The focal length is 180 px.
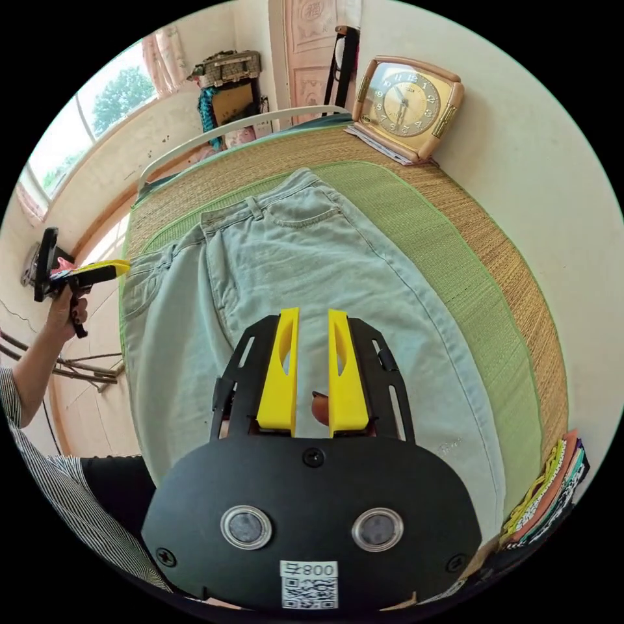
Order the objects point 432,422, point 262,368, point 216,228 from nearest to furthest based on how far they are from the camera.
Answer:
point 262,368 < point 432,422 < point 216,228

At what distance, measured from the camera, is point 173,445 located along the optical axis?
15.6 centimetres

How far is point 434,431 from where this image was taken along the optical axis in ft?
0.556

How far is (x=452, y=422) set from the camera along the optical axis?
17.1cm

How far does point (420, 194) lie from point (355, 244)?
0.234 meters

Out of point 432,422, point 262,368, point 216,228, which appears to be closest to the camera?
point 262,368

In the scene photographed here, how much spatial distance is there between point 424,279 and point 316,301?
16.1cm

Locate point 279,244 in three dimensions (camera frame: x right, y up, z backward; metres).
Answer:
(-0.044, 0.098, -0.236)

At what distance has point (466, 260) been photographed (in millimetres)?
242

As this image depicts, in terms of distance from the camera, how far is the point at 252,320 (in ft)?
0.672

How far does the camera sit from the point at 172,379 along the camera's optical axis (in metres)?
0.182

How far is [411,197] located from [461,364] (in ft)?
1.043

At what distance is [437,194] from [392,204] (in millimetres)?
156

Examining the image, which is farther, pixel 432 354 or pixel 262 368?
pixel 432 354

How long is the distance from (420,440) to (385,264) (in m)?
0.234

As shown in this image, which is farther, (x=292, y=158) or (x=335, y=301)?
(x=292, y=158)

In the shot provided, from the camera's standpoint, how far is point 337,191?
0.285 m

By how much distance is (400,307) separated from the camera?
21.6 cm

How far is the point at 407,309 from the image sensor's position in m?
0.215

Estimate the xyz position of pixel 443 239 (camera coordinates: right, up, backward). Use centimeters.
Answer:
(23.5, 13.5, -25.4)

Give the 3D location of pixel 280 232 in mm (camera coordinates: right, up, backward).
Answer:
(-44, 120, -243)

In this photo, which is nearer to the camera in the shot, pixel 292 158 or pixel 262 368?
pixel 262 368

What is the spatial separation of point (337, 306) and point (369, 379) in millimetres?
144
